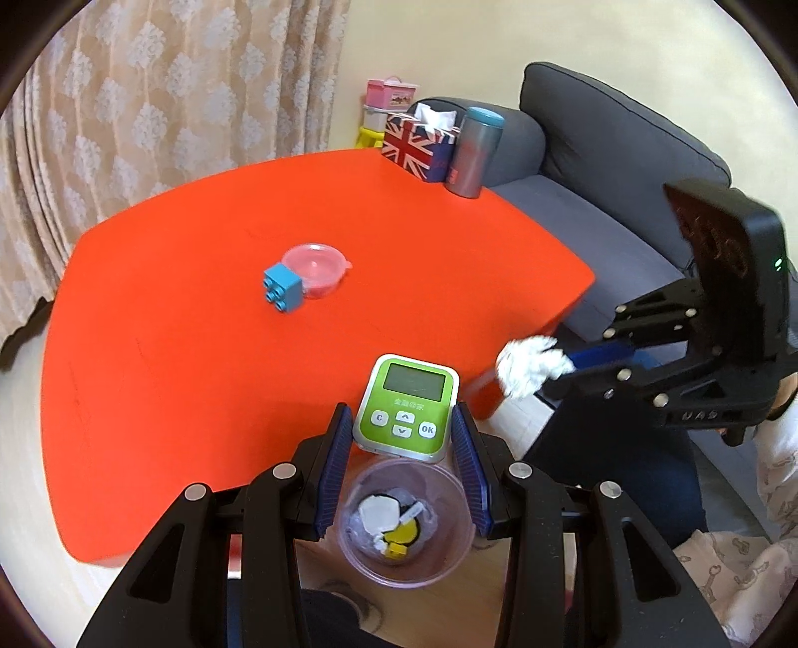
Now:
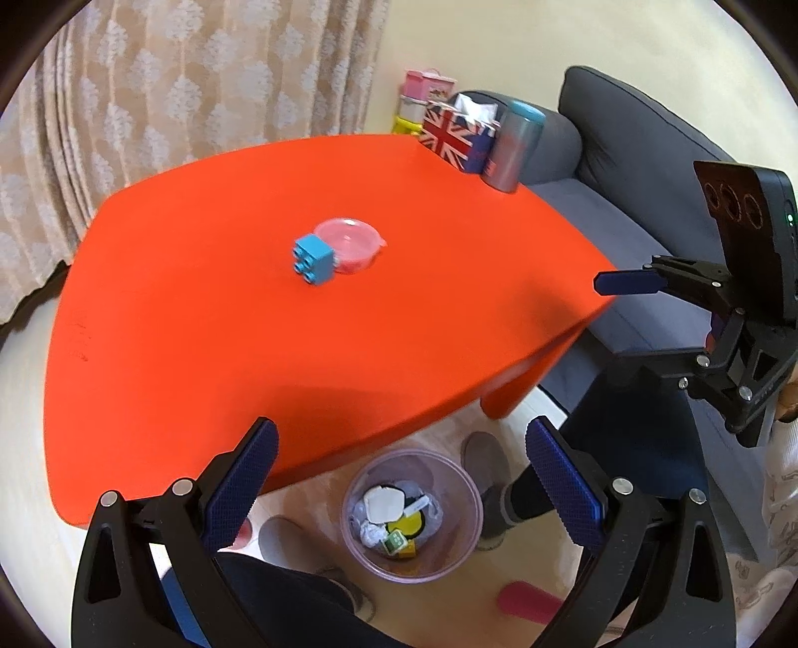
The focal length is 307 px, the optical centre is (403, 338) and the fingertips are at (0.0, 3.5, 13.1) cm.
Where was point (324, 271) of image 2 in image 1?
[294, 298]
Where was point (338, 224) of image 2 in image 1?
[305, 250]
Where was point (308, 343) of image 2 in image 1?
[286, 371]
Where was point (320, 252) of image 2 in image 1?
[289, 281]
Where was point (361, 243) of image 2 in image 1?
[328, 267]
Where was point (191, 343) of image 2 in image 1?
[176, 380]
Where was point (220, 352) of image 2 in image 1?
[204, 386]
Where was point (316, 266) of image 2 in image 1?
[286, 294]
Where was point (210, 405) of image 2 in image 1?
[201, 438]
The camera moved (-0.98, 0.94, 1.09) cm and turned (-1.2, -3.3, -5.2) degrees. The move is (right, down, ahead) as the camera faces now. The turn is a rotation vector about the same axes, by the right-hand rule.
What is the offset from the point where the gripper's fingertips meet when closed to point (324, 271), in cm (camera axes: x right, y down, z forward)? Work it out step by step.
Same point in image 1: (294, 298)
Lens distortion: too large to triangulate
Depth ~ 24.7 cm
Right of the camera ~ -6.6 cm
Down from the camera ~ -5.6 cm
Offset = (right, down, depth) - fingertips = (-6.6, -5.6, 24.7) - (0.0, 3.5, 13.1) = (-6.6, -9.1, 11.6) cm
Between the fingers? no
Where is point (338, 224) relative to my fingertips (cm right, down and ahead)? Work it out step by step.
Same point in image 1: (305, 250)
Lens distortion: too large to triangulate
Depth ~ 27.5 cm
Right of the camera ~ -6.1 cm
Down from the camera ~ -10.9 cm
Offset = (right, down, depth) - fingertips = (-6.1, -10.9, 27.5) - (0.0, 3.5, 13.1) = (-6.1, -14.4, 14.4) cm
Between the fingers? no
